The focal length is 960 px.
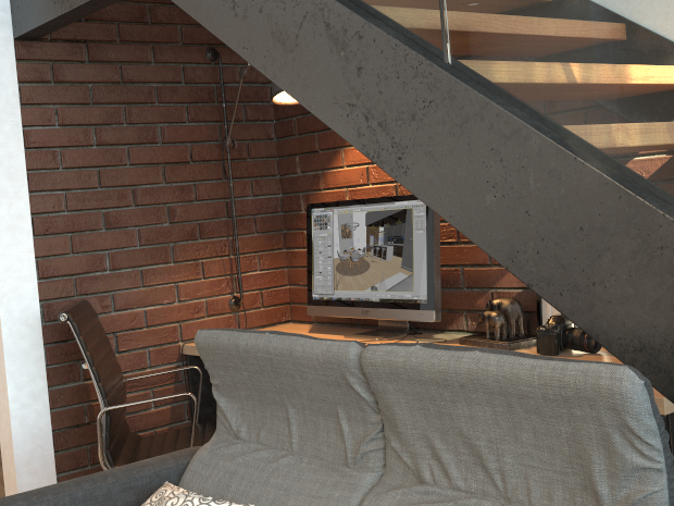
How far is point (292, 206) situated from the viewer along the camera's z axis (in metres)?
4.31

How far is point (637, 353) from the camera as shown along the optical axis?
5.59 ft

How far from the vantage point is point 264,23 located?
239cm

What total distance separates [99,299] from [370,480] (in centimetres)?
200

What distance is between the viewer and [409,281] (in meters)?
3.55

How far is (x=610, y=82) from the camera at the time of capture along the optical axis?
1.74 meters

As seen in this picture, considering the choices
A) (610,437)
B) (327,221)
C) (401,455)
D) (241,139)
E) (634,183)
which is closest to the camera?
(610,437)

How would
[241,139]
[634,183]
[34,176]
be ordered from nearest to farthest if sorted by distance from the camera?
1. [634,183]
2. [34,176]
3. [241,139]

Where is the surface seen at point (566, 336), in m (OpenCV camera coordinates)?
(0.71, 0.26, 3.05)

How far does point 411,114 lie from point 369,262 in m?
1.71

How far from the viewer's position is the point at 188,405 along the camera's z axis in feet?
13.2

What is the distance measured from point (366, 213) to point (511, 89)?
1847 millimetres

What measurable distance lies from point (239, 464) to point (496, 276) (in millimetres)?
1447

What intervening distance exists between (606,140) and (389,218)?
1.90m

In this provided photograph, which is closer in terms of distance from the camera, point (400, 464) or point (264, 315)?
point (400, 464)

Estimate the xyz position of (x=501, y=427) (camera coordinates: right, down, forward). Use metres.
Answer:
(0.30, 0.32, 1.79)

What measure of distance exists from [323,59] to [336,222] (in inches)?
65.3

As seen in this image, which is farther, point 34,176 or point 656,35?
point 34,176

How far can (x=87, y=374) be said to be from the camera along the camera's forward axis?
12.2ft

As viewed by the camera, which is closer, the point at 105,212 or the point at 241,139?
the point at 105,212

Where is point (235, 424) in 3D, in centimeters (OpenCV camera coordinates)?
(-26, 44, 246)

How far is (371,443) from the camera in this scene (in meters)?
2.09

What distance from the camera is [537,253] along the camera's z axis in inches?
72.4
